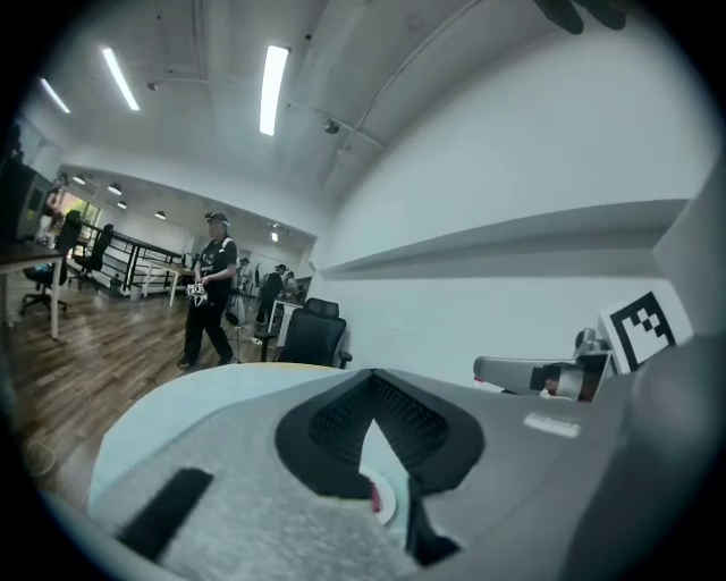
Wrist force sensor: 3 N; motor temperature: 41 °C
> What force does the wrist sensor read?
3 N
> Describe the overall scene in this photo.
A fisheye camera looks past a gripper with black fingers into a large room with white walls and a wooden floor. A person in dark clothes and a cap stands holding a white device, with desks and more people farther back. Long bright lights hang from the ceiling.
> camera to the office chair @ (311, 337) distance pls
approximately 131 cm
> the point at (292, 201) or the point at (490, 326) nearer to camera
the point at (490, 326)
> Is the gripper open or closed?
Its fingertips look closed together.
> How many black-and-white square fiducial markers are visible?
There is one fiducial marker visible.
